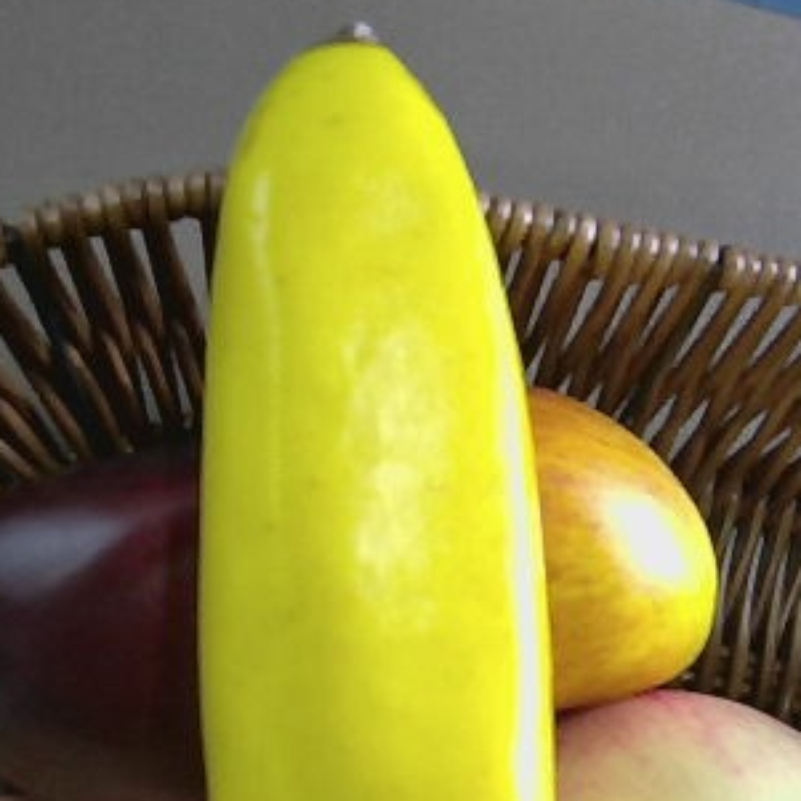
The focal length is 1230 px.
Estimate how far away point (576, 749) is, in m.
0.180
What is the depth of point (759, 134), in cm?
24.0
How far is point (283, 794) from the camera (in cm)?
13.0
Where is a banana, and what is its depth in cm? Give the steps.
Location: (371, 592)
Opposite edges: (200, 581), (540, 568)
Span in pixels = √((540 - 200)² + (581 - 568)²) = 340 px
Real span ≈ 3.9 cm
Distance from the camera = focal length · real span / span in pixels = 1230 · 3.9 / 340 = 14.1 cm
